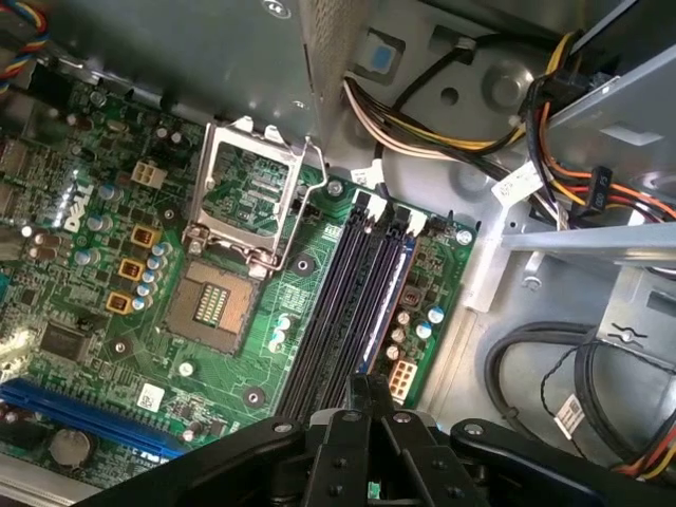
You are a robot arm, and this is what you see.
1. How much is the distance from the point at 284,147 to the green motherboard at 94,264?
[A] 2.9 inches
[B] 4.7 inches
B
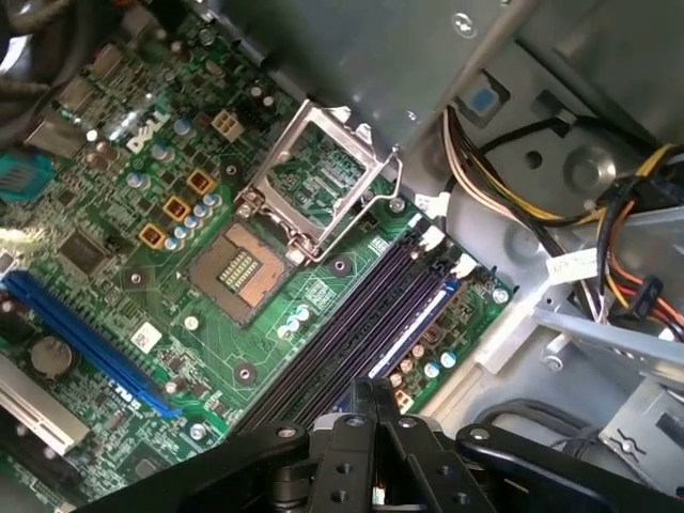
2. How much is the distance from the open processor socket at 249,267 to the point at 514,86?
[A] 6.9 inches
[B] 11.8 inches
A
